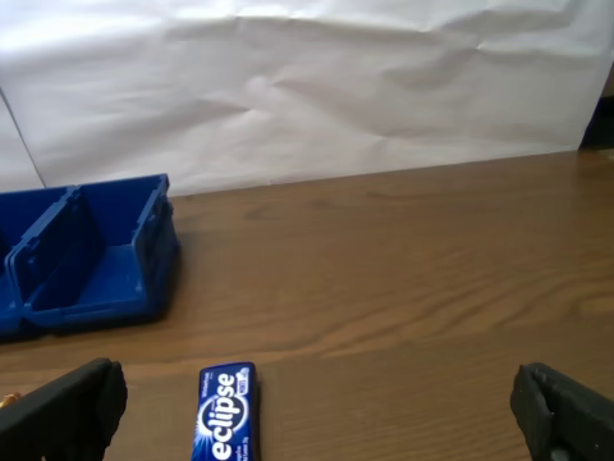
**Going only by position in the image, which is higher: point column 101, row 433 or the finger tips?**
The finger tips

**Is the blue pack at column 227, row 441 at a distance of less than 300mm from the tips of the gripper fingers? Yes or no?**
Yes

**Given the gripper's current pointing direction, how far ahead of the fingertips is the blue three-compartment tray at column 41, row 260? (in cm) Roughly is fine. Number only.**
23

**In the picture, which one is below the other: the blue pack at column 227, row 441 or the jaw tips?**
The blue pack at column 227, row 441

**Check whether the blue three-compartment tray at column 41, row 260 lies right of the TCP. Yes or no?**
No

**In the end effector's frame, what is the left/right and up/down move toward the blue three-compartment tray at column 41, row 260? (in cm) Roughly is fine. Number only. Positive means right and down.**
-25, 12

